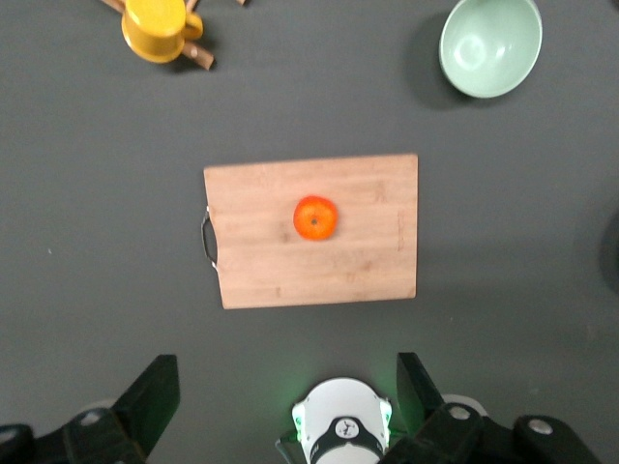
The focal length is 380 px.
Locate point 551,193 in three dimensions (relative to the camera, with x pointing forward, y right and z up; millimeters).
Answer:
(603, 388, 69)

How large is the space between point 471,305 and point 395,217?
0.724 ft

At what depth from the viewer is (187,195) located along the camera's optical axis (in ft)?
1.955

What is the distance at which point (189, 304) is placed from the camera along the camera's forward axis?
0.647 meters

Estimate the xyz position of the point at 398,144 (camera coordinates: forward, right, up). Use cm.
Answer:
(57.9, 13.4, 14.2)

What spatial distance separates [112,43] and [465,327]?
0.725 metres

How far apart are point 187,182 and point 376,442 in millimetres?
525

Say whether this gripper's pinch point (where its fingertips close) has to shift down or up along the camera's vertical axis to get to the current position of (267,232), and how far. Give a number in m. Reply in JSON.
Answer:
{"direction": "up", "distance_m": 0.068}

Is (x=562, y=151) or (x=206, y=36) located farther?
(x=562, y=151)

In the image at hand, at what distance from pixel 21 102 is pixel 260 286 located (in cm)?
45.4

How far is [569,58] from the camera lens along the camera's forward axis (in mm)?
548

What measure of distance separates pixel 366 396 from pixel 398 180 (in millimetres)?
401

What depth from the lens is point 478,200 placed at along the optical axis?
1.983 feet

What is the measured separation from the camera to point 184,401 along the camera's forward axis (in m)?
0.701

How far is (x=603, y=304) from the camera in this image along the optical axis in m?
0.657

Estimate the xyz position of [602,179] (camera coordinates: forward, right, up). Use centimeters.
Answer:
(59.7, 46.6, 9.1)

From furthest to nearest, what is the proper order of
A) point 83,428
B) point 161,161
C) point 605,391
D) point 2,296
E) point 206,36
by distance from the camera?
point 605,391 > point 2,296 > point 161,161 > point 206,36 > point 83,428

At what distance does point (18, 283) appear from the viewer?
631 mm

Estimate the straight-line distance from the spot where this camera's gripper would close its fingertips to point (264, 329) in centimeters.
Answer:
51.3

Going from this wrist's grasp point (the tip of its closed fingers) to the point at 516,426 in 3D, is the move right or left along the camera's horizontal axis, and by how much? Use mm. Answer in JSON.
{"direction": "right", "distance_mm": 65}

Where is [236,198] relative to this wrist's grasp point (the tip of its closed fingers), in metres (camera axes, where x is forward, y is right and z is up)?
(0.422, -0.108, 0.121)

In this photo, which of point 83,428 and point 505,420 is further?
point 505,420

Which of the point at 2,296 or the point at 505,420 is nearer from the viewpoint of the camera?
the point at 2,296

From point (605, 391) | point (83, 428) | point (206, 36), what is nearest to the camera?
point (83, 428)

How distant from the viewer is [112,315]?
0.650 m

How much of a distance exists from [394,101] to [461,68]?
0.104 metres

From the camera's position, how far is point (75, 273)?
24.75 inches
